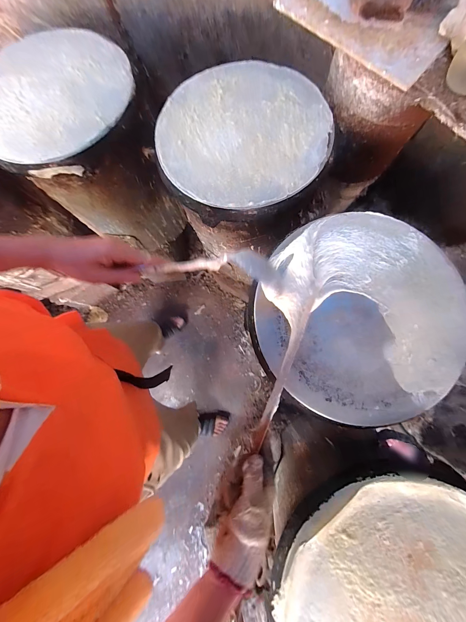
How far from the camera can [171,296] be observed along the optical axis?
4.407 feet

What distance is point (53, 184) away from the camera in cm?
68.6

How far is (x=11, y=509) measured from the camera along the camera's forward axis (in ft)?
0.561

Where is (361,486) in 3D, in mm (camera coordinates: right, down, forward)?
(195, 262, 403)

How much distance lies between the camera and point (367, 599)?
1.276ft

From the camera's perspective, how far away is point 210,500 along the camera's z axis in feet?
3.861

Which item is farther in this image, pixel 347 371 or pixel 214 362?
pixel 214 362

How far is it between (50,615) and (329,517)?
37.3 cm

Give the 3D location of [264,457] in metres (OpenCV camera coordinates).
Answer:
(0.048, 0.210, 0.392)

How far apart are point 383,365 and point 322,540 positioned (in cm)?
27.9

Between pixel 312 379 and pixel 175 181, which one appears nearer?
pixel 312 379

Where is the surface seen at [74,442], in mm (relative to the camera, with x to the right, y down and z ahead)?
(-130, 108, 230)

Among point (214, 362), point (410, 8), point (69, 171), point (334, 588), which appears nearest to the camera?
point (334, 588)

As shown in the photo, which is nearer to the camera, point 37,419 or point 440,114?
point 37,419

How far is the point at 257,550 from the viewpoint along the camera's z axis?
0.335 meters

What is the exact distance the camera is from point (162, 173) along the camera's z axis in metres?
0.547

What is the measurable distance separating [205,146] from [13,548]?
2.085ft

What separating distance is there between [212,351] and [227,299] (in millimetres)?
263

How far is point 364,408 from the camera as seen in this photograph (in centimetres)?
44.5

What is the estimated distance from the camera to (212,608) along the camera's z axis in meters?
0.307

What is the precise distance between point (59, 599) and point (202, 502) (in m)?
1.226

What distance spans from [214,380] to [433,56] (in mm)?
1235

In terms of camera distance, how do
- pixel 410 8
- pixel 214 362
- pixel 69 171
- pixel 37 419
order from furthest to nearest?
pixel 214 362, pixel 69 171, pixel 410 8, pixel 37 419
